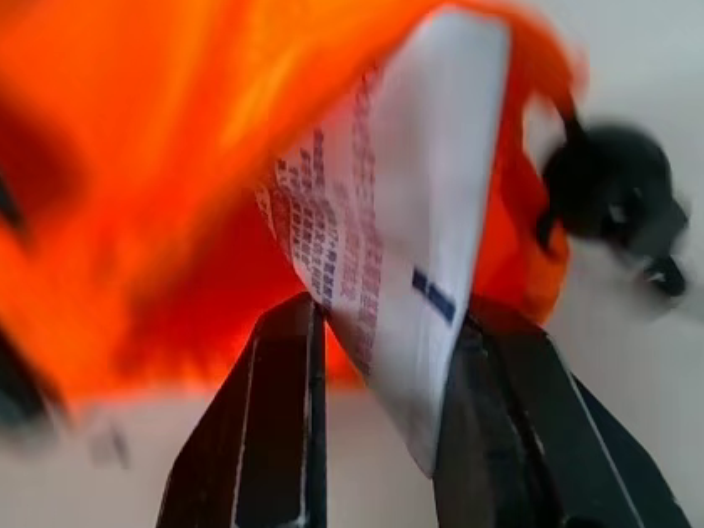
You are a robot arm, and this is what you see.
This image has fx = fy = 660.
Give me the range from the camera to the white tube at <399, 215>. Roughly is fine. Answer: 3 in.
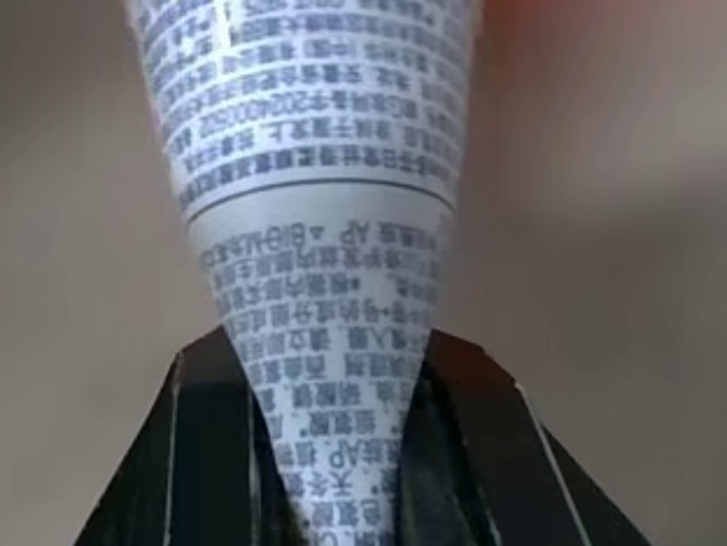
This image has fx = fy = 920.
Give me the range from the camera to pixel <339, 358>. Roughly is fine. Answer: 3 in.
